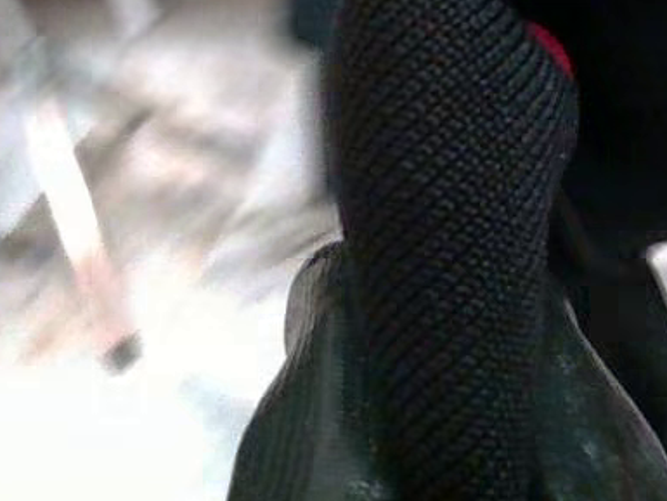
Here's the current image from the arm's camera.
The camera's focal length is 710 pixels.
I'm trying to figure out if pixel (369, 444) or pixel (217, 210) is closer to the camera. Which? Pixel (369, 444)
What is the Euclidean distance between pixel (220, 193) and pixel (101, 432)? 35.0 centimeters
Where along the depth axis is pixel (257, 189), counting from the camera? 98.3 centimeters
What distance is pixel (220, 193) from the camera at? 98.6 centimeters
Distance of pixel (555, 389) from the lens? 6.2 centimeters
